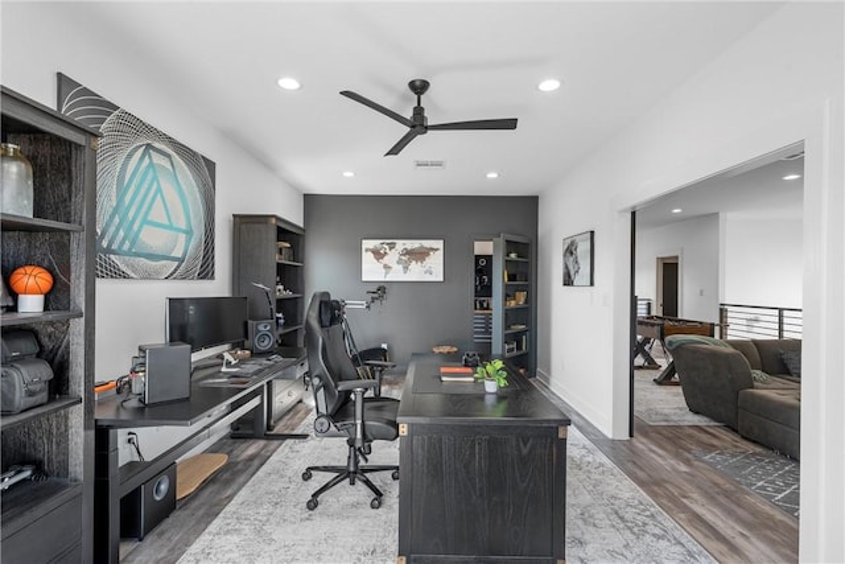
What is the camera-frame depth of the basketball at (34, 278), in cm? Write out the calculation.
Edges: (8, 280), (54, 280)
Real size parallel to the image plane ≈ 17.1 cm
Size in the image = 54 - 8 = 46 px
Focal length ≈ 420 px
Depth = focal length · real size / size in the image = 420 · 17.1 / 46 = 156.1 cm
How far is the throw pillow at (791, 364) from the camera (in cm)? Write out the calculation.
Edges: (791, 351), (791, 376)
Real size parallel to the image plane ≈ 24.4 cm
Size in the image = 376 - 351 = 25 px
Depth = focal length · real size / size in the image = 420 · 24.4 / 25 = 409.9 cm
